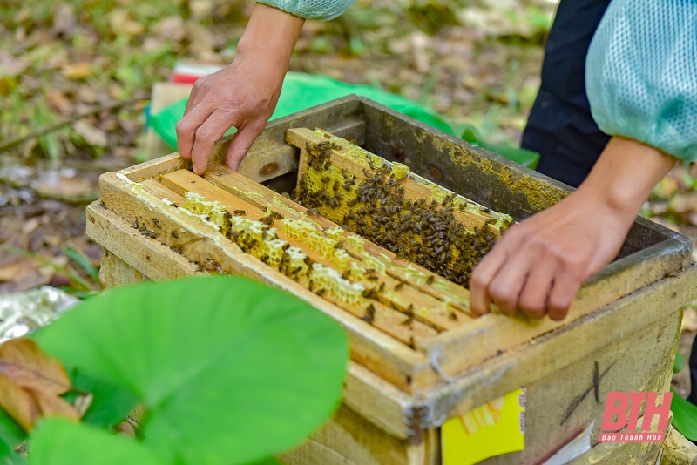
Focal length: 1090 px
| line length pixel <213, 237> to the honeycomb at pixel <396, 212> | 0.26 metres |
| the honeycomb at pixel <396, 212> camera depth | 1.39 metres |
| pixel <213, 237> distance from lens | 1.24 metres |
| pixel <528, 339> camera depth | 1.15 metres |
| nearer to lens (pixel <422, 223> / pixel <623, 37>) | pixel <623, 37> |
